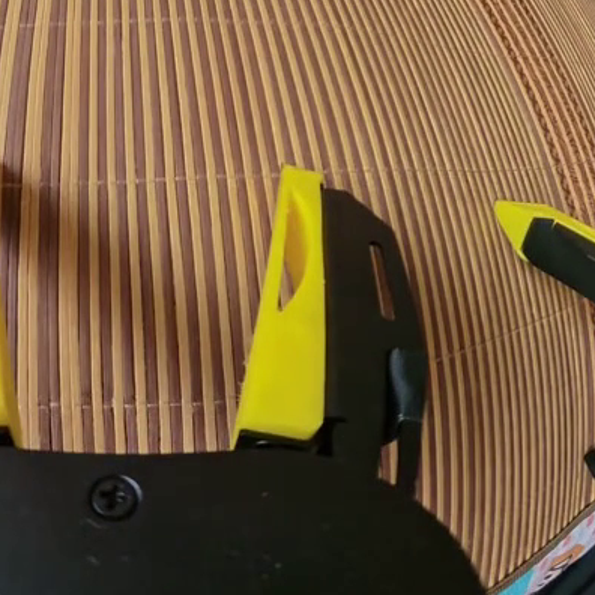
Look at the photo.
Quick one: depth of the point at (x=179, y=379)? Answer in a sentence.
The camera is 182mm from the point at (x=179, y=379).
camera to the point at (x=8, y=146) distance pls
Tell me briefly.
About 158mm.
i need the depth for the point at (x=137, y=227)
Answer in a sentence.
The point at (x=137, y=227) sits about 179mm away.
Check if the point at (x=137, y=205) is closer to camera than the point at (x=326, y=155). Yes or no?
yes
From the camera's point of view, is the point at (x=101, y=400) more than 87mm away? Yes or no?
yes
